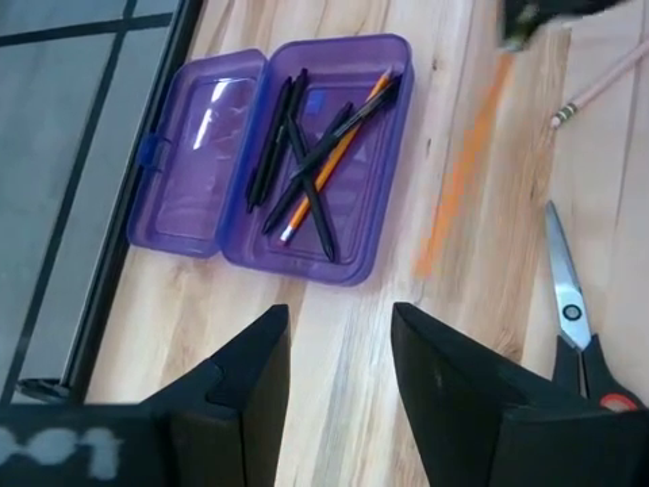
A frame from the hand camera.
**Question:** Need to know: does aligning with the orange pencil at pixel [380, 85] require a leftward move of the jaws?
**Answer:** No.

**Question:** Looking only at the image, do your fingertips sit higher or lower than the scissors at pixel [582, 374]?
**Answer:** Higher.

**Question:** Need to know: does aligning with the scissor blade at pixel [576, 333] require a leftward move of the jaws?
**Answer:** No.

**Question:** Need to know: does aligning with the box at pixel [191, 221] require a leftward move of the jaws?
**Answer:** Yes.

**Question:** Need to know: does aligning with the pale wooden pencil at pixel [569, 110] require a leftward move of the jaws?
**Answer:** No.

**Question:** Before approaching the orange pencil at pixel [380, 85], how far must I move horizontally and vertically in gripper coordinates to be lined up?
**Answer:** Right by 5.6 cm, then up by 5.8 cm.

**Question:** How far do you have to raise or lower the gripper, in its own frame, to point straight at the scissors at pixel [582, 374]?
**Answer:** Down by 11.8 cm.

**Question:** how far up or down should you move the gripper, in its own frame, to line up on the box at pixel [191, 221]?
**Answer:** Down by 7.3 cm.

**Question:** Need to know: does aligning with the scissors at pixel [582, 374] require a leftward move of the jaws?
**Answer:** No.

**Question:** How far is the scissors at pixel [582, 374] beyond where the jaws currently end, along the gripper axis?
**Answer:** 14.2 cm.

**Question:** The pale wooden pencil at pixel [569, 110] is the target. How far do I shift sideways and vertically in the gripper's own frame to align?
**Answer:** Right by 18.8 cm, then up by 4.1 cm.

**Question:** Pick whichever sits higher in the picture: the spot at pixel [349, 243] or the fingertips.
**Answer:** The spot at pixel [349, 243].

